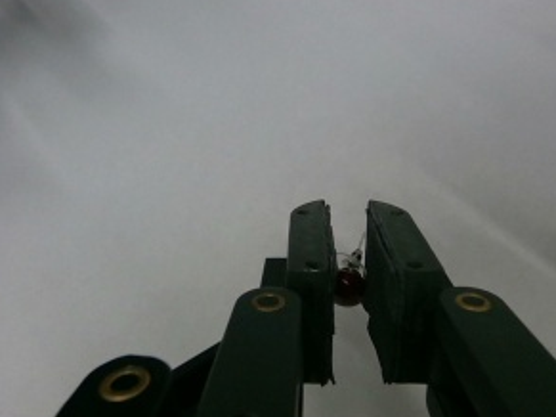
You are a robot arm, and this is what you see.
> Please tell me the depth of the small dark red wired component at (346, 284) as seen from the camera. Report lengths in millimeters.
91 mm.
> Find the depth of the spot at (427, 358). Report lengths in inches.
2.9 in.
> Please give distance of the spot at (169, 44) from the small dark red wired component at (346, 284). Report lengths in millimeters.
160 mm.
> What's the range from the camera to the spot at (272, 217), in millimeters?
146 mm.
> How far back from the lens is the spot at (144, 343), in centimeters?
13.6 cm.
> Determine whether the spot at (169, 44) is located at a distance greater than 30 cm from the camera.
No.
